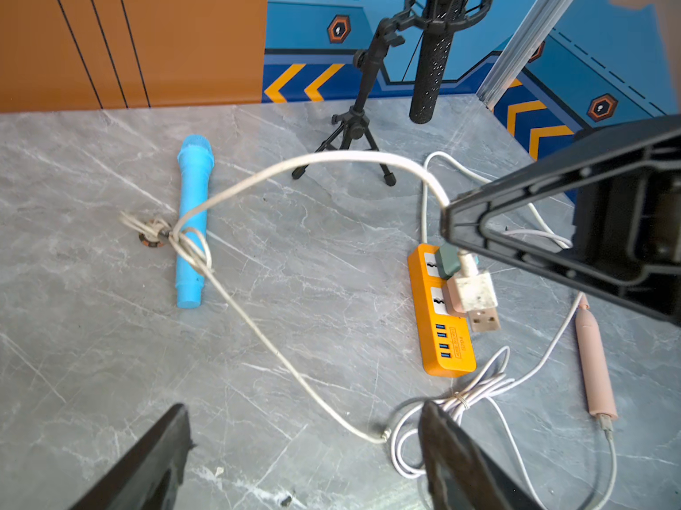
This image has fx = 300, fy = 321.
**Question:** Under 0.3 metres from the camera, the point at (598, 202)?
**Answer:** Yep

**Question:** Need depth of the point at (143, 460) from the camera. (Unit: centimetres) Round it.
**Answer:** 6 centimetres

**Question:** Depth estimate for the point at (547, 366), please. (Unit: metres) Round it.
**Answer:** 0.43 metres

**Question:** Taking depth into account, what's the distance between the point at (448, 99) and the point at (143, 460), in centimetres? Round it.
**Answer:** 82 centimetres

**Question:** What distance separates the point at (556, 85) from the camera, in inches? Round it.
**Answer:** 27 inches

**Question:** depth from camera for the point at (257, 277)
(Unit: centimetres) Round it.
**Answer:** 37 centimetres

